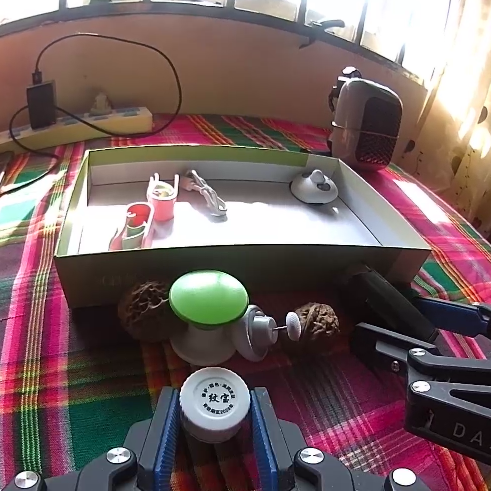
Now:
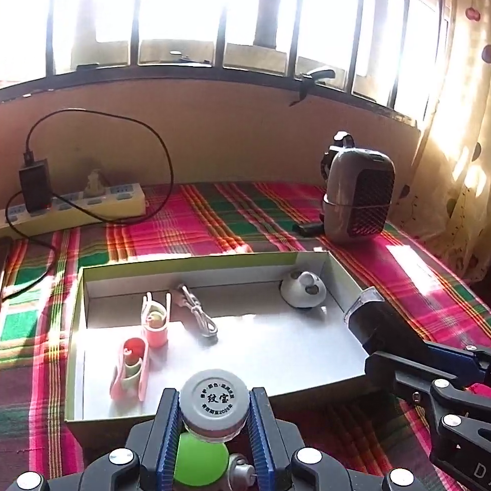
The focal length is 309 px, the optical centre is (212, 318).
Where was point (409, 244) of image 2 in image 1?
[415, 184]
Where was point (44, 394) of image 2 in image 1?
[33, 265]
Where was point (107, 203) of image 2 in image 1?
[114, 119]
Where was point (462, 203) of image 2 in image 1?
[466, 163]
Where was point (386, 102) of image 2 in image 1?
[394, 59]
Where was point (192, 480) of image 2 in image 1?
[203, 318]
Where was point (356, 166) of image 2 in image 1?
[365, 94]
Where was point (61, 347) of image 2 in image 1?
[58, 223]
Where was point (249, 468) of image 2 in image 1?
[271, 319]
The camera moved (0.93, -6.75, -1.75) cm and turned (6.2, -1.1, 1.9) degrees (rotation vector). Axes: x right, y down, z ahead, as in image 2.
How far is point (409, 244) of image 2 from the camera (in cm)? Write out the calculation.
In image 1: (415, 184)
Lens distortion: too large to triangulate
Depth by eye ≈ 43.2 cm
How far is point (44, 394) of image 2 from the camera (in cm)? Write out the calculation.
In image 1: (33, 265)
Lens distortion: too large to triangulate
Depth by eye ≈ 19.8 cm
